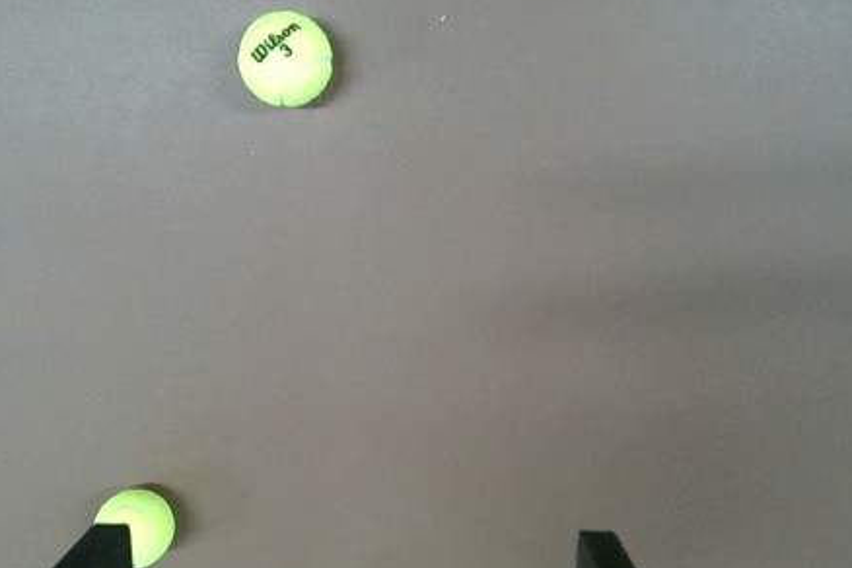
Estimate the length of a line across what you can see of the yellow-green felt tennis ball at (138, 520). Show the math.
Actual size ≈ 6.4 cm
Edge pixels: (117, 495), (164, 551)
Size in pixels = √((164 - 117)² + (551 - 495)²) = 73 px
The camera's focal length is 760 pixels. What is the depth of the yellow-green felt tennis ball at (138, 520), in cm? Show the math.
Depth = focal length × actual size / size in pixels = 760 × 6.4 / 73 = 66.6 cm
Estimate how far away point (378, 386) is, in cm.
65.4
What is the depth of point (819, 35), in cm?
58.0
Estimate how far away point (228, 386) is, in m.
0.657
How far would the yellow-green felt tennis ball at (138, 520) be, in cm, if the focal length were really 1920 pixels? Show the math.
Depth = focal length × actual size / size in pixels = 1920 × 6.4 / 73 = 168.3 cm
